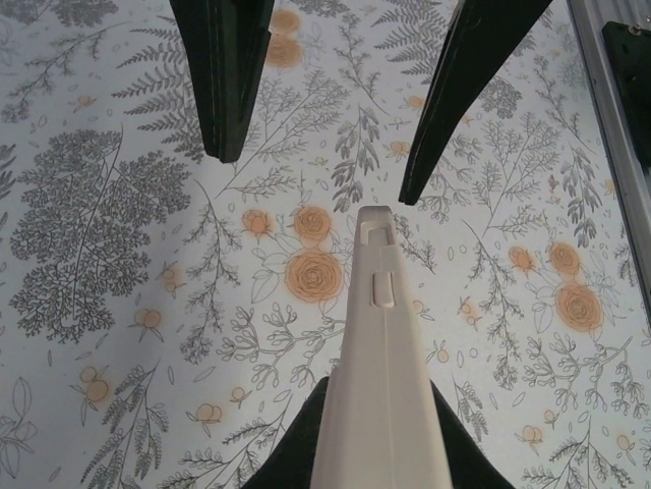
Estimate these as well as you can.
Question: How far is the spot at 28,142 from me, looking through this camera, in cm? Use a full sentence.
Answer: From the viewpoint of this photo, the spot at 28,142 is 32.3 cm away.

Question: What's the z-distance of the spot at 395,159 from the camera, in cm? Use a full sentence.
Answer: From where the picture was taken, the spot at 395,159 is about 35.9 cm away.

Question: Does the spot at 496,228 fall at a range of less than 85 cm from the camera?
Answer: Yep

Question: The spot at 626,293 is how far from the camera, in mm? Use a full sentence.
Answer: The spot at 626,293 is at a depth of 331 mm.

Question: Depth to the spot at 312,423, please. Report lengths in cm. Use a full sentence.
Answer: The distance between the lens and the spot at 312,423 is 7.5 cm.

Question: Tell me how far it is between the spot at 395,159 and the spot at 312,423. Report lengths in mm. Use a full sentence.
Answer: A straight line from the spot at 395,159 to the spot at 312,423 would be 307 mm long.

